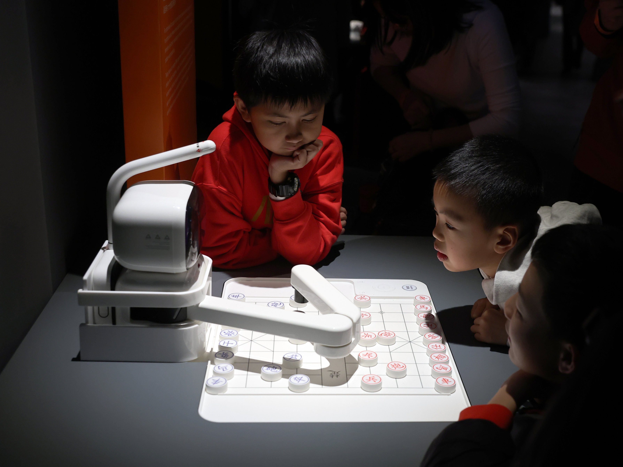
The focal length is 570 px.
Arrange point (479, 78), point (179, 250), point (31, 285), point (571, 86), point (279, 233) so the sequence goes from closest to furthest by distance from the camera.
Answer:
1. point (179, 250)
2. point (31, 285)
3. point (279, 233)
4. point (479, 78)
5. point (571, 86)

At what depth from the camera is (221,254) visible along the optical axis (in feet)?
3.92

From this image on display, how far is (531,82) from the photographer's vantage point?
7.55 ft

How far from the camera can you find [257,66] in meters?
1.08

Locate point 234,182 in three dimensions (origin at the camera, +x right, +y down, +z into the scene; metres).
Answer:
(-0.16, -0.11, 1.18)

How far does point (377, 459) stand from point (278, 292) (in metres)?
0.46

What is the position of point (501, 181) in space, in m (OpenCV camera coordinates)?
(0.32, -0.09, 0.95)

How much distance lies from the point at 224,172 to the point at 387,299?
1.36 feet

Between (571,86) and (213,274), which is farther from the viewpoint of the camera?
(571,86)

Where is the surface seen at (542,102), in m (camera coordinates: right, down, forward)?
(0.96, -0.54, 2.35)

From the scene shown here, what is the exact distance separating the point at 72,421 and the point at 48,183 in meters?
0.47

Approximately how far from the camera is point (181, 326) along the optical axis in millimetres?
872

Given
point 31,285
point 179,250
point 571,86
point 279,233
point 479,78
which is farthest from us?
point 571,86

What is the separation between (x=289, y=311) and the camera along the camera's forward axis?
3.01ft

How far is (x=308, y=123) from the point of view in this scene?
1101 millimetres

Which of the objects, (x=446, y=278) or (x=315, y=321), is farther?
(x=446, y=278)

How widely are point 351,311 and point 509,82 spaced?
0.89m

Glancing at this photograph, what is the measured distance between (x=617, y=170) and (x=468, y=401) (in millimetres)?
742

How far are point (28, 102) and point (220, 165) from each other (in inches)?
14.1

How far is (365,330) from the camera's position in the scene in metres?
0.98

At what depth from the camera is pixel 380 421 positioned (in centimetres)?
78

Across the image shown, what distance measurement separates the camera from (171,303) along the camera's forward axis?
85cm
